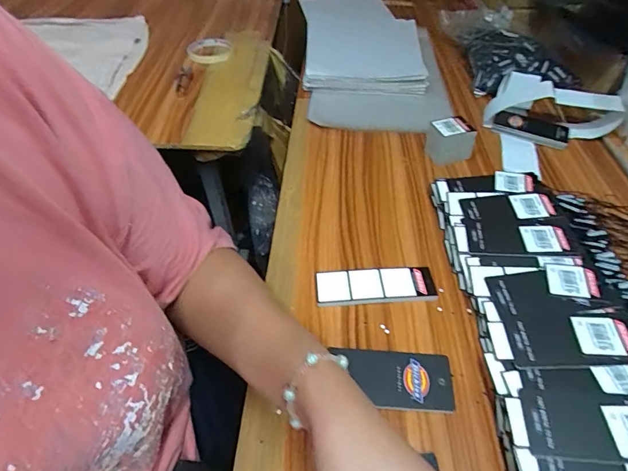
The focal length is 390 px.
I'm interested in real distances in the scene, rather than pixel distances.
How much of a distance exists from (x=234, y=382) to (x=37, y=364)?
0.25 metres

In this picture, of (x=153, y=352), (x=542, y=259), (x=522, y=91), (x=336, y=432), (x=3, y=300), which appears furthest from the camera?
(x=522, y=91)

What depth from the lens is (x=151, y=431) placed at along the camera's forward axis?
0.843ft

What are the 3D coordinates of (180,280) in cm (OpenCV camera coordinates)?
(-10.6, 3.6, 32.2)

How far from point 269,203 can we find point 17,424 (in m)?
0.58

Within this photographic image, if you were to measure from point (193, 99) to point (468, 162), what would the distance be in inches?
17.54

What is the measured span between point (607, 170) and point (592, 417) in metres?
0.41

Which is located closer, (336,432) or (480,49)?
(336,432)

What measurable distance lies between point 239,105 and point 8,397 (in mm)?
543

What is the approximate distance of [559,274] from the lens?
14.40 inches

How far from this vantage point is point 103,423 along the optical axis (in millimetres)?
217

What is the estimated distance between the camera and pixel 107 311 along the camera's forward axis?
22.4cm

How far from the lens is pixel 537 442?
0.28 metres

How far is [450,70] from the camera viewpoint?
29.67 inches

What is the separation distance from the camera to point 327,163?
548mm

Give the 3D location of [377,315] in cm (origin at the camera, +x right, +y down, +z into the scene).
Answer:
(6.2, 7.7, 38.0)

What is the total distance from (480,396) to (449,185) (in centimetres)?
25.1

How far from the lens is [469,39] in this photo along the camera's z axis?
2.454 feet

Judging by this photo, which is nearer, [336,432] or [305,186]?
[336,432]

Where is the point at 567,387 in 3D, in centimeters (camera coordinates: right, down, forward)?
(20.0, 11.9, 29.8)

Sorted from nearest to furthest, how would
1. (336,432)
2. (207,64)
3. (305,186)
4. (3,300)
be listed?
(3,300) → (336,432) → (305,186) → (207,64)

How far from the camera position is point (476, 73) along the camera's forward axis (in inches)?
27.52

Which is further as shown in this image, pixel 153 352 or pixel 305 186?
pixel 305 186
